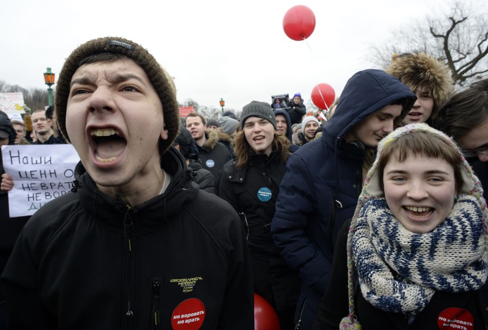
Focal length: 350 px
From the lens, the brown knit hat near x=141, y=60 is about 733 millimetres away.
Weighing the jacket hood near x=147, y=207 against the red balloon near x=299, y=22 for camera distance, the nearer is the jacket hood.
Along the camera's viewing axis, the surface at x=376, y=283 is 747 millimetres out.
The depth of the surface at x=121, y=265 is 702 millimetres.
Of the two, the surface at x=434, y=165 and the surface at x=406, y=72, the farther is the surface at x=406, y=72.
